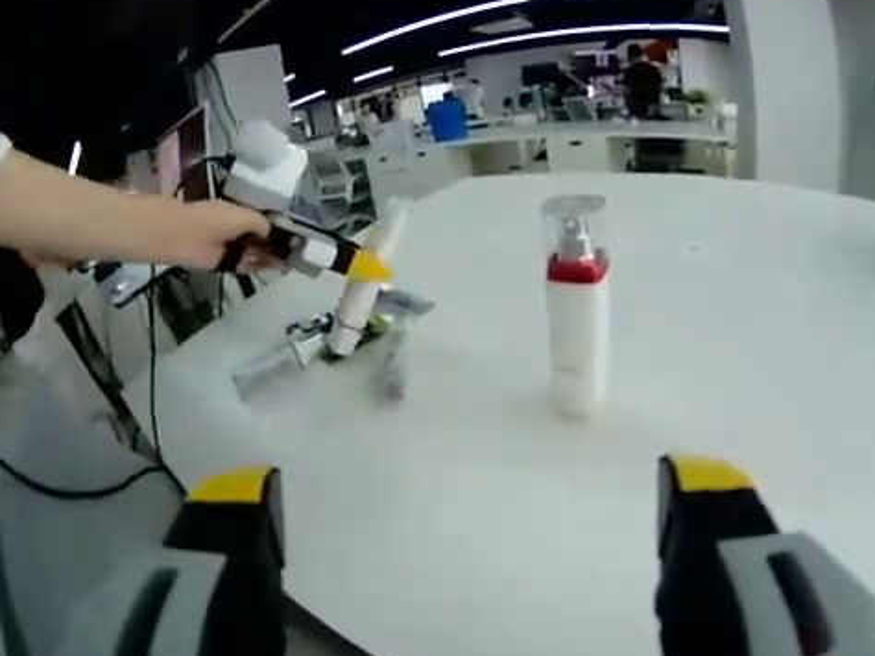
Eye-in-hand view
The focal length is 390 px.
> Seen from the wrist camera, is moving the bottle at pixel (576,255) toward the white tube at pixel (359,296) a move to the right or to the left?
Left
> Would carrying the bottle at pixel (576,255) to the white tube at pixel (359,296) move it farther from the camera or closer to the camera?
Farther
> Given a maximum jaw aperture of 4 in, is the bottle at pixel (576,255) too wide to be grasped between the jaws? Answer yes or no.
No
